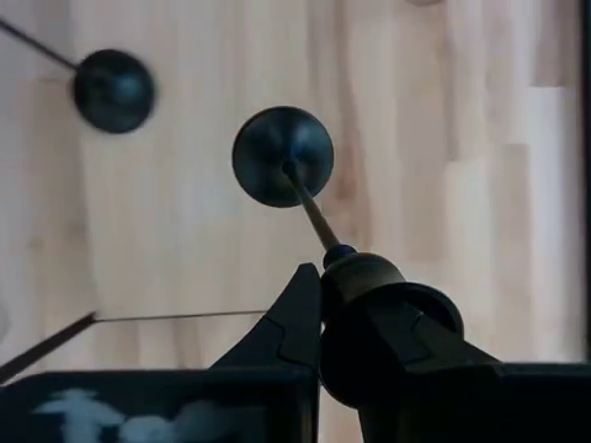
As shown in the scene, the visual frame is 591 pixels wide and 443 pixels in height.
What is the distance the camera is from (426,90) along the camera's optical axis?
390mm

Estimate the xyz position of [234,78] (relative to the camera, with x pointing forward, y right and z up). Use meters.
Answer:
(0.347, -0.053, 0.123)

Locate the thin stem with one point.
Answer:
(313, 209)

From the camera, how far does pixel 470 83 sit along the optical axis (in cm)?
39.2

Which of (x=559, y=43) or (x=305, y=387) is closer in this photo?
(x=305, y=387)

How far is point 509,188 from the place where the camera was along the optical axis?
0.397m

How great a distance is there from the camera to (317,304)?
82 millimetres

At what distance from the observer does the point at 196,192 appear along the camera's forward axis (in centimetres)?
34.8

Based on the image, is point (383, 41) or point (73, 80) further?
point (383, 41)

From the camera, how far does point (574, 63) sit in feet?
1.294

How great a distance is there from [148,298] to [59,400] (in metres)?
0.337

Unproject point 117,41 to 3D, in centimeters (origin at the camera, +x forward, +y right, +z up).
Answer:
(33.9, -15.0, 15.2)

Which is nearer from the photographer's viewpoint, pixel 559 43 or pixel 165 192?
pixel 165 192

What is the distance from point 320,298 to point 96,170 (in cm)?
31.3

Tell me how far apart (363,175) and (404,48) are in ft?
0.421

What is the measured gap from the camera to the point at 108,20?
1.108ft

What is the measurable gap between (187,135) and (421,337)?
31.3 centimetres

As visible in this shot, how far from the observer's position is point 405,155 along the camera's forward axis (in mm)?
392
